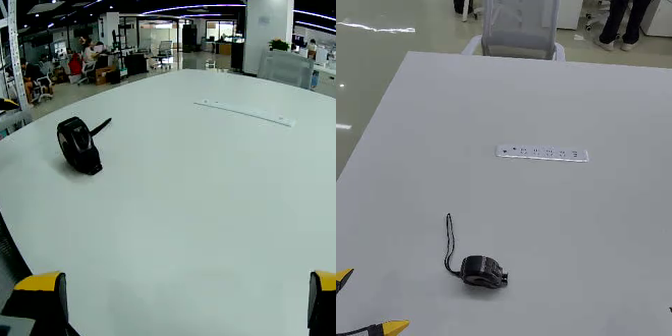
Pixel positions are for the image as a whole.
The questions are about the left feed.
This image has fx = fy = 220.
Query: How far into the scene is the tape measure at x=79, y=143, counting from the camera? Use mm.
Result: 337 mm
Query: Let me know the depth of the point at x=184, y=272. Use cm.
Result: 20.0 cm
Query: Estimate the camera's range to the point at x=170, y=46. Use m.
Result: 5.227 m
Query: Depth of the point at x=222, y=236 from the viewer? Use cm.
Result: 23.4 cm
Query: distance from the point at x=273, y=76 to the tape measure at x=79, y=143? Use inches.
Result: 65.7 in
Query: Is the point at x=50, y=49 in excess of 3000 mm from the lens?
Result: Yes
